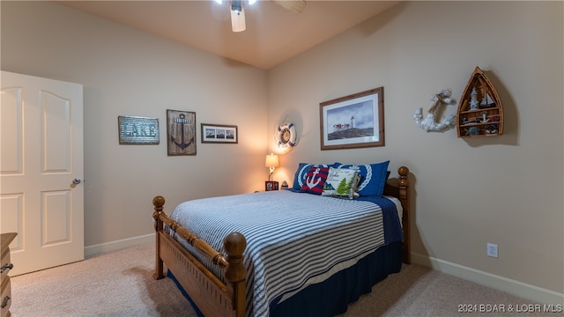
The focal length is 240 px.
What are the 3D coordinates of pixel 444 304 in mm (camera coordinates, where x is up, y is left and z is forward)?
(-1082, -1207, 1786)

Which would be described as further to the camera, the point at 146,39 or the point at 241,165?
the point at 241,165

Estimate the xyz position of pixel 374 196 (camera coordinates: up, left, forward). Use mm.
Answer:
(-382, -918, 2398)

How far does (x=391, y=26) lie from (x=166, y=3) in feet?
8.02

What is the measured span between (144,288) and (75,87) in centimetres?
218

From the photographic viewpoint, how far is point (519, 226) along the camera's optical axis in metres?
1.91

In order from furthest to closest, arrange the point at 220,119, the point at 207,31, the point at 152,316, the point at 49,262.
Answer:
the point at 220,119 > the point at 207,31 > the point at 49,262 > the point at 152,316

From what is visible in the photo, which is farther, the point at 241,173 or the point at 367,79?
the point at 241,173

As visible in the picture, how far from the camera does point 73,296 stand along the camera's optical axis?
6.29ft

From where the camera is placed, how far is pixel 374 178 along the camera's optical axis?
8.13ft

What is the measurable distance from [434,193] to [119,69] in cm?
380

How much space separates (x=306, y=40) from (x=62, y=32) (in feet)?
9.29

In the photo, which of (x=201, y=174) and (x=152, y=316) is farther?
(x=201, y=174)

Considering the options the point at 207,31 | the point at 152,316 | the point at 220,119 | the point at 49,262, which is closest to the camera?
the point at 152,316

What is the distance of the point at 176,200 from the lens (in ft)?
11.0

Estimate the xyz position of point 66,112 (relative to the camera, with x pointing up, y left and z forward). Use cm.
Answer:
(48, 224, 250)

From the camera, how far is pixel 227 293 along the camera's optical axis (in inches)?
46.1

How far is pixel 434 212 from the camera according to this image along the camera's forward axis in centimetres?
235

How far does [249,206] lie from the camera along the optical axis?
2.01 m

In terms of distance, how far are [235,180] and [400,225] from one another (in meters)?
2.52

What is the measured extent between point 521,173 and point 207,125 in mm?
3523

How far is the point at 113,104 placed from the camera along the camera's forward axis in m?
2.90

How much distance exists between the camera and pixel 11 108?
224cm
